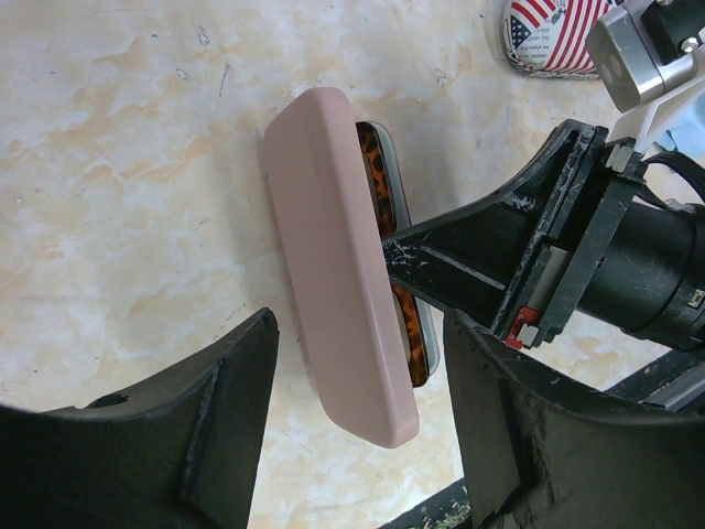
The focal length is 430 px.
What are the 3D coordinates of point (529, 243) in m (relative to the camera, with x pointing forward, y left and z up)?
(0.188, -0.075, 0.010)

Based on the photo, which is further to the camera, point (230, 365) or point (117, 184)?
point (117, 184)

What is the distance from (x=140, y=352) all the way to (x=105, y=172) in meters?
0.093

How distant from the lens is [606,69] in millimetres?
180

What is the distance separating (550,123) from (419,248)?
194 mm

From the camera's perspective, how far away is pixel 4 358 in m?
0.199

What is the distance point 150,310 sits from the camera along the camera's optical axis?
0.732 ft

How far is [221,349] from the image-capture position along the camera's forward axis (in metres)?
0.106

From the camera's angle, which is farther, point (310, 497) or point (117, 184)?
point (310, 497)

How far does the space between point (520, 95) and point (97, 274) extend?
0.999 feet

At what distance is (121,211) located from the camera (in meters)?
0.219

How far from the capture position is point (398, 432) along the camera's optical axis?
7.15 inches

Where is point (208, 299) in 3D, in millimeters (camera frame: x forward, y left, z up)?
(234, 81, -18)

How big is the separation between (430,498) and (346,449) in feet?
0.240

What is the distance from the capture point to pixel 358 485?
0.264m

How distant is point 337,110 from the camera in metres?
0.176

